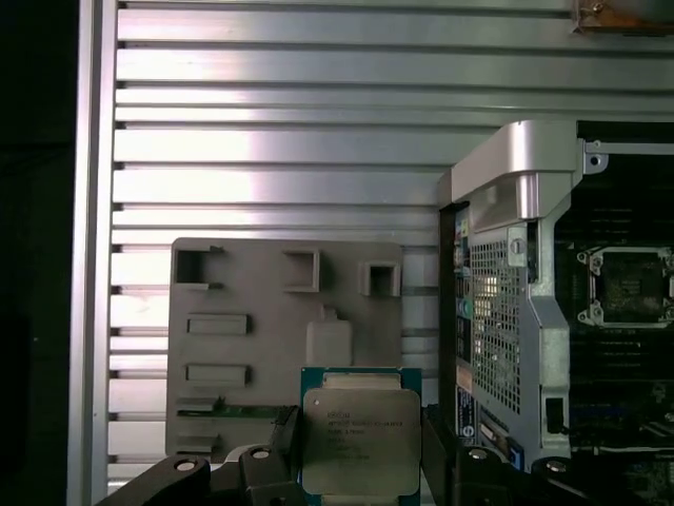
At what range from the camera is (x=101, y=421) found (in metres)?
0.391

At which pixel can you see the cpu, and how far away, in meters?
(360, 444), 0.150 meters

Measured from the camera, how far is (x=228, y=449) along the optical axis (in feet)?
1.265

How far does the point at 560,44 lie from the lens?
16.34 inches

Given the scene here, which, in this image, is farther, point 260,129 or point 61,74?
point 61,74

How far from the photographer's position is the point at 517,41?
0.413 meters

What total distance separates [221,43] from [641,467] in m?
0.565

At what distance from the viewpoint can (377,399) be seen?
15.0 centimetres

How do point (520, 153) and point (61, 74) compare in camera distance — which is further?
point (61, 74)

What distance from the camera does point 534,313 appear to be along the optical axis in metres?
0.241

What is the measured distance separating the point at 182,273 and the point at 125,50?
0.233m

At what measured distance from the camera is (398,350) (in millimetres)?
395

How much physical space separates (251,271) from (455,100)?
26.0 cm

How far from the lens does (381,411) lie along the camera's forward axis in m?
0.150

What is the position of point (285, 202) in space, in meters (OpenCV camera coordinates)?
(-0.048, -0.054, 0.402)

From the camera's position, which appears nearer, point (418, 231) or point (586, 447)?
point (586, 447)

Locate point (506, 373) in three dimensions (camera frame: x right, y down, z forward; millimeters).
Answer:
(114, 77, 278)

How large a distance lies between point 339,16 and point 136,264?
0.313 meters

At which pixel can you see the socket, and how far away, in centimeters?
[623,283], 38.5 centimeters
